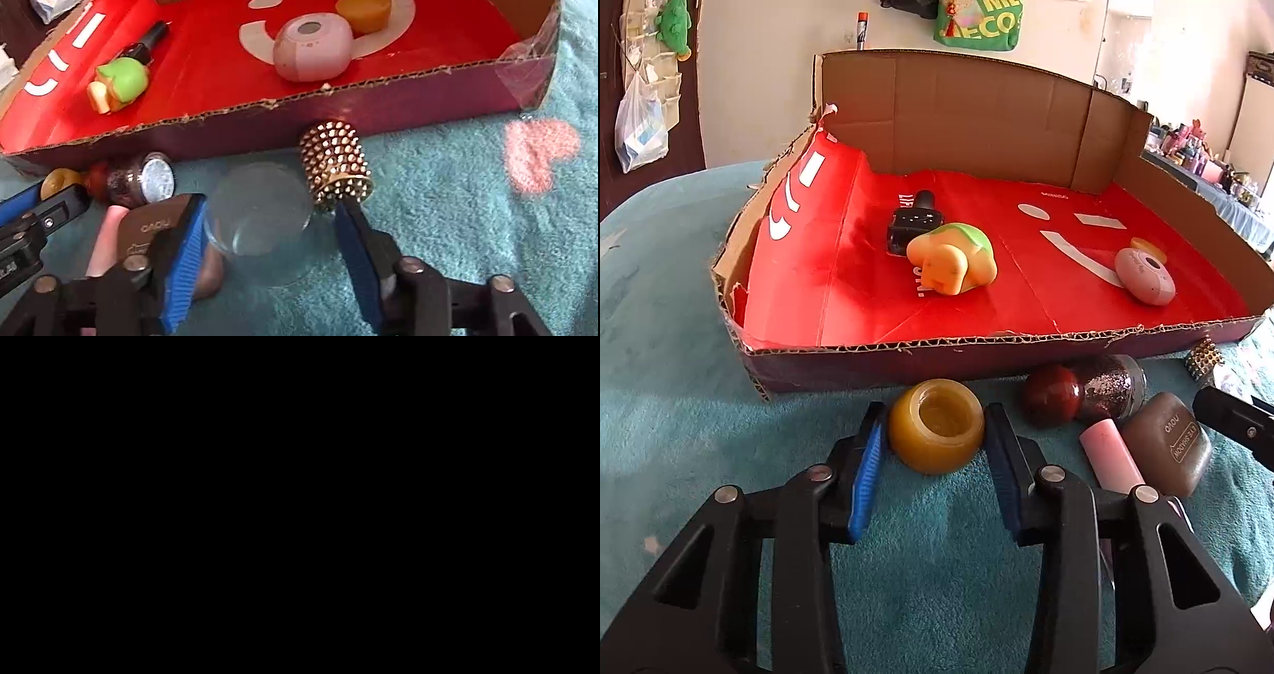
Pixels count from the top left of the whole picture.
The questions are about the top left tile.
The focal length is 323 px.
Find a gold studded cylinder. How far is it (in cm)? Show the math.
Position in the image: (335, 164)
Opposite edges: (304, 174), (363, 154)
Apparent size = √((363 - 304)² + (174 - 154)²) = 62 px
Actual size ≈ 2.4 cm
Distance from the camera = focal length × actual size / apparent size = 323 × 2.4 / 62 = 12.5 cm
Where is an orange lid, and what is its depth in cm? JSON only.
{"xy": [364, 12], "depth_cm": 18.9}
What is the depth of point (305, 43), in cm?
16.8
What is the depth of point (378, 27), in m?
0.194
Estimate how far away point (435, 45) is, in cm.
16.9
